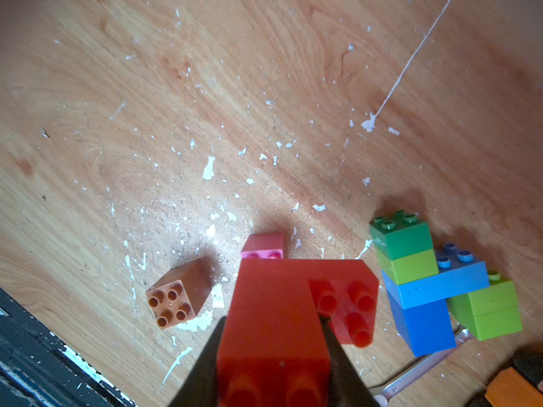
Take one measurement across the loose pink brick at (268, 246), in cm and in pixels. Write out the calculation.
True span ≈ 3.2 cm
Edges: (243, 246), (284, 246)
Span in pixels = 284 - 243 = 41 px
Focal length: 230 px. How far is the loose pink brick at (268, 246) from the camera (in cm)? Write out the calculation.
Distance = focal length * true span / span in pixels = 230 * 3.2 / 41 = 18.0 cm
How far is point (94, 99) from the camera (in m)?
0.20
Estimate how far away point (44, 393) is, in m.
0.24
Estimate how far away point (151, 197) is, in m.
0.21
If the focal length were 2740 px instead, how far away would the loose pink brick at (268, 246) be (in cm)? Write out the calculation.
Distance = focal length * true span / span in pixels = 2740 * 3.2 / 41 = 213.9 cm
